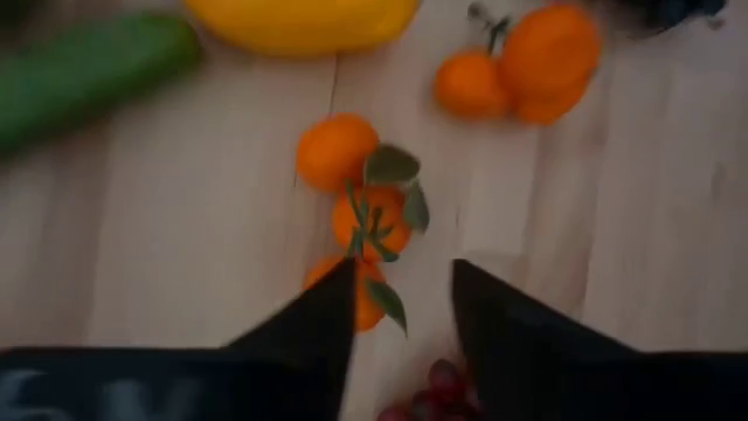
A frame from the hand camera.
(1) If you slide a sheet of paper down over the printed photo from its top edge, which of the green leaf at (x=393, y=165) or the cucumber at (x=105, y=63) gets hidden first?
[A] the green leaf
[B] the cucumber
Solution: [B] the cucumber
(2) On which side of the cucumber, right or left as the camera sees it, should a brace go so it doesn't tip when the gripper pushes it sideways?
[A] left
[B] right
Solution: [A] left
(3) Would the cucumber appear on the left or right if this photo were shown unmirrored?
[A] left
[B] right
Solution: [A] left
